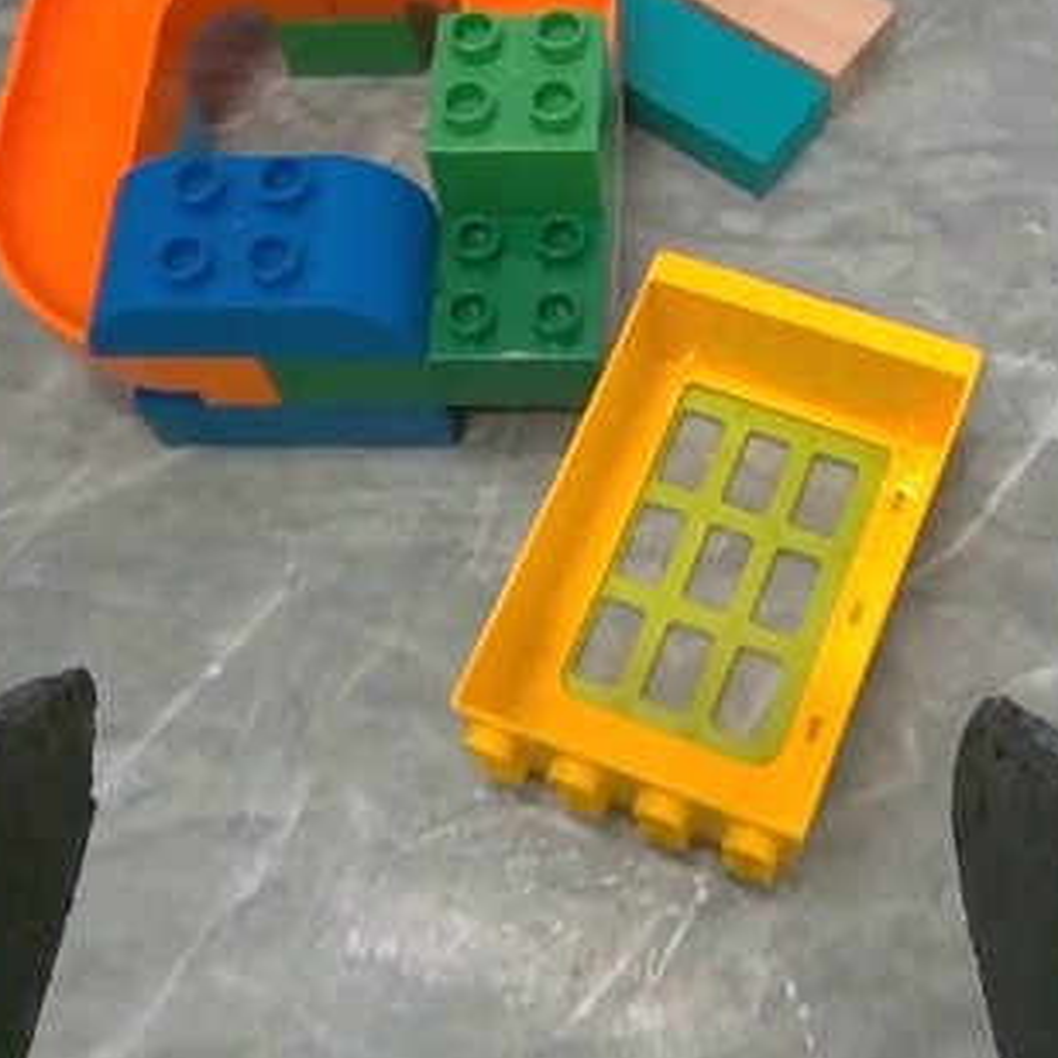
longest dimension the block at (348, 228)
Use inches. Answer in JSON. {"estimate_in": 2.3}
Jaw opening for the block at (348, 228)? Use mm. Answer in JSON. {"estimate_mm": 36}
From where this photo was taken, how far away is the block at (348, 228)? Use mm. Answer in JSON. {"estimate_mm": 267}
